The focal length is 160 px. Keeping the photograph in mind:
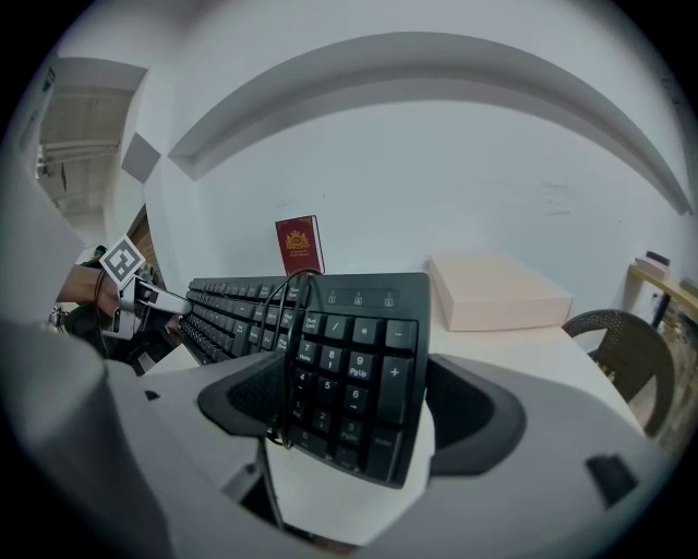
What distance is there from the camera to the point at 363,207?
1.707ft

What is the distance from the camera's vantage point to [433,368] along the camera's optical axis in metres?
0.084

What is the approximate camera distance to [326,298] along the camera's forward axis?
0.112m

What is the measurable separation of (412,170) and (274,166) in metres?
0.497

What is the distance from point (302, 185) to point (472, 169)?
1.871 ft

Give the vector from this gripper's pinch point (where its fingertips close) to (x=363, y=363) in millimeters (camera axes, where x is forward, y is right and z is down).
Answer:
(-14, 14, 0)

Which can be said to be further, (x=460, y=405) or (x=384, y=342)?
(x=384, y=342)

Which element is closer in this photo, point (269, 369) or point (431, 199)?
point (269, 369)

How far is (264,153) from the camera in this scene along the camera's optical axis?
1.680 ft

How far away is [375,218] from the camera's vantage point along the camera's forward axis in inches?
20.64

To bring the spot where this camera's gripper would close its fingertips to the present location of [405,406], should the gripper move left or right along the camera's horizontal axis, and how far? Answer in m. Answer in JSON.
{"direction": "right", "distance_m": 0.037}

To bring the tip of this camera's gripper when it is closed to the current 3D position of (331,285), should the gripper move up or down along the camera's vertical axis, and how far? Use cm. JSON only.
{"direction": "up", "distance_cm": 4.6}

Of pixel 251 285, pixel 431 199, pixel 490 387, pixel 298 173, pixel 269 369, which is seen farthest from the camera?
pixel 298 173

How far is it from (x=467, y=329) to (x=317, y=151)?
25.30 inches

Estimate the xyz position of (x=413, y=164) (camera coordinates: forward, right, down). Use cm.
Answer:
(43.6, 19.2, -34.1)

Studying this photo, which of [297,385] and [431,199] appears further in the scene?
[431,199]

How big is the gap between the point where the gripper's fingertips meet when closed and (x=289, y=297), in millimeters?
55

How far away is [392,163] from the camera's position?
45.0 cm

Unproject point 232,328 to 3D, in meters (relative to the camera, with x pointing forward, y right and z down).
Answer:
(0.131, -0.111, 0.050)

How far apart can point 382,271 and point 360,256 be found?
9.5 cm

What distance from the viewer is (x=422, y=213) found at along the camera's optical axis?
483mm

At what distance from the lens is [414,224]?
500 mm

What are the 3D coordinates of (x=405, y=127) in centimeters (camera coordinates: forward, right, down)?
(39.6, 16.6, -45.7)

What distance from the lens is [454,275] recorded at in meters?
0.317

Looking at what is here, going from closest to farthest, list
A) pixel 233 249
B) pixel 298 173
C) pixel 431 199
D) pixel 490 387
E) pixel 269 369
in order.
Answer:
1. pixel 490 387
2. pixel 269 369
3. pixel 431 199
4. pixel 298 173
5. pixel 233 249

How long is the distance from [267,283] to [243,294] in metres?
0.032

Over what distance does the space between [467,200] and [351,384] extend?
58.5cm
